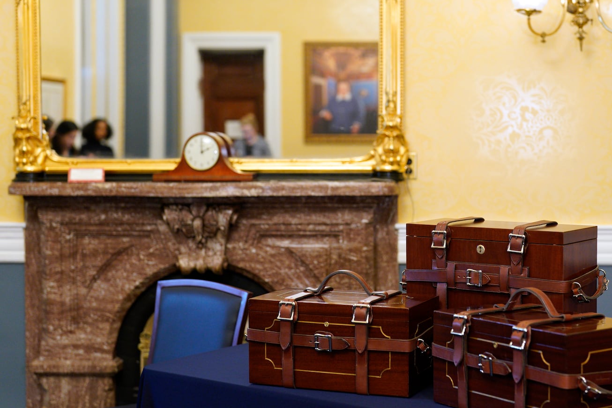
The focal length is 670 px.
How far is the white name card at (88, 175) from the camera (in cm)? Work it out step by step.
Endpoints: (67, 175), (104, 175)
Physical size: about 18.7 cm
Size in pixels = 104 - 67 = 37 px
Depth = focal length * physical size / size in pixels = 670 * 18.7 / 37 = 338.6 cm
